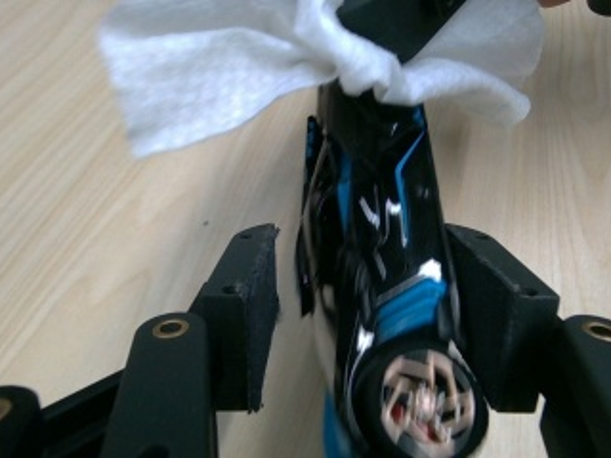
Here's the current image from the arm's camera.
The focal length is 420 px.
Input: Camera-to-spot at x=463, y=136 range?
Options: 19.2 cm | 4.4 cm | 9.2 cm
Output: 19.2 cm
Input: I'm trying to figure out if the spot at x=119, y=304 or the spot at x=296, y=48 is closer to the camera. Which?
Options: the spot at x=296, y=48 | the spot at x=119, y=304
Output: the spot at x=296, y=48
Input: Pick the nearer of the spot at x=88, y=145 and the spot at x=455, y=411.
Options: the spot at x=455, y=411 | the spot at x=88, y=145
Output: the spot at x=455, y=411
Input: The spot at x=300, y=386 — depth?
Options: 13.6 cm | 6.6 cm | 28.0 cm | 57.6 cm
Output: 13.6 cm
